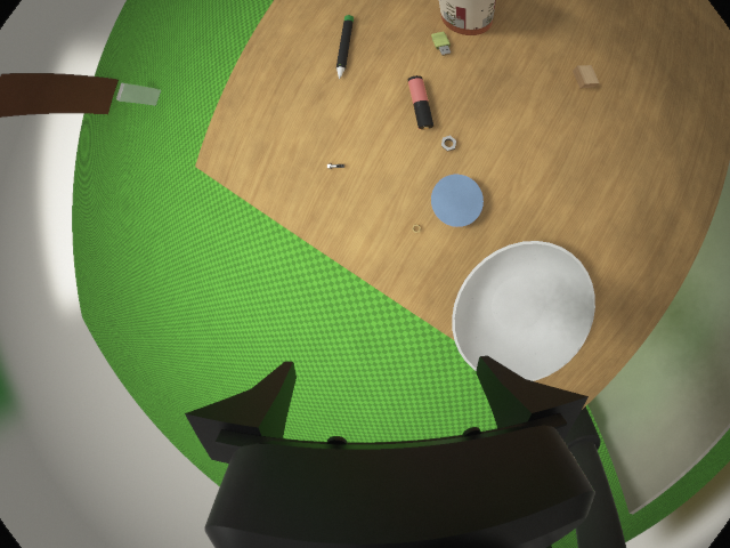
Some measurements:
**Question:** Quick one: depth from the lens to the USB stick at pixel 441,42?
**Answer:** The USB stick at pixel 441,42 sits about 23.6 centimetres away.

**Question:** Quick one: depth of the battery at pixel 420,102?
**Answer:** The battery at pixel 420,102 sits about 26.0 centimetres away.

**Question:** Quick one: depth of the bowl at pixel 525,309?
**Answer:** The bowl at pixel 525,309 sits about 29.8 centimetres away.

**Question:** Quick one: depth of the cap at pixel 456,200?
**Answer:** The cap at pixel 456,200 sits about 27.8 centimetres away.

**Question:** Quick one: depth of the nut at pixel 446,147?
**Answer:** The nut at pixel 446,147 sits about 27.6 centimetres away.

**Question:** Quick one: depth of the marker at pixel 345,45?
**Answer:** The marker at pixel 345,45 sits about 26.7 centimetres away.

